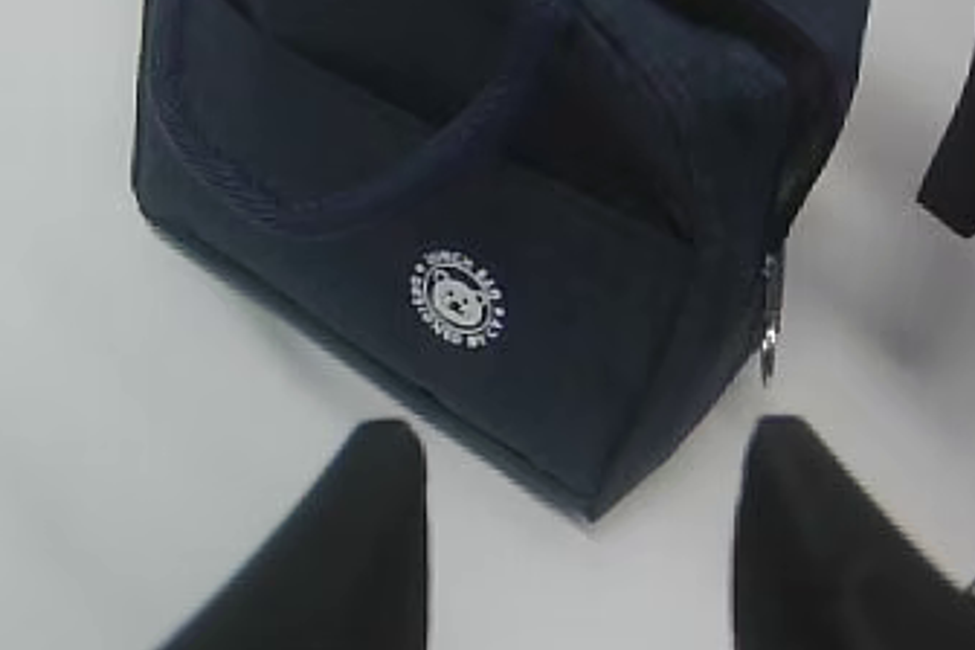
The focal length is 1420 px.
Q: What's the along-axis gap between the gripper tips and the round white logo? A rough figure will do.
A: around 30 centimetres
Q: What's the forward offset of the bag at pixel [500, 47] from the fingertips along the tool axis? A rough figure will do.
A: around 28 centimetres
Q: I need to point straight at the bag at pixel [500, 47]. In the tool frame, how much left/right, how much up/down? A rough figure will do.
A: left: 2 centimetres, down: 5 centimetres
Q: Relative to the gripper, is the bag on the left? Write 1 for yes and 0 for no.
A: 1
